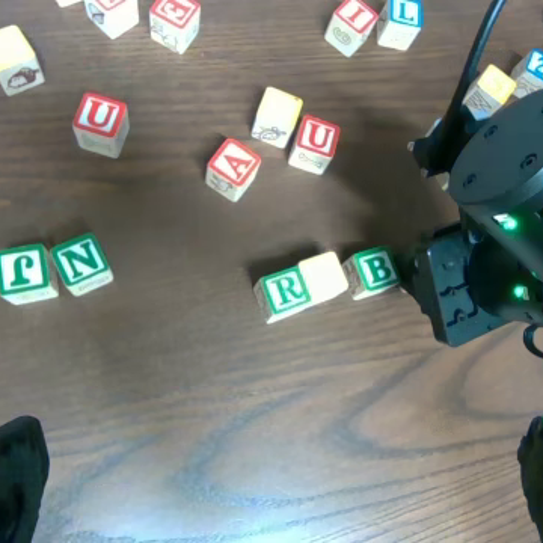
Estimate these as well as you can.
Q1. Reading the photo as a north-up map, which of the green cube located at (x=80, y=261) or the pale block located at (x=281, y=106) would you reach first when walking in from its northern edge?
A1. the pale block

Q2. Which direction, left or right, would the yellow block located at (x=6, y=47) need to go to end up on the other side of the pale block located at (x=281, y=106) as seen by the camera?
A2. right

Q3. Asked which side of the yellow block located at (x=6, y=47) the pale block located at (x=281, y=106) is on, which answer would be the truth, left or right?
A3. right

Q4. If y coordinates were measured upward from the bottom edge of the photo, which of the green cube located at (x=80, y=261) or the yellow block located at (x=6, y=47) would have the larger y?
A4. the yellow block

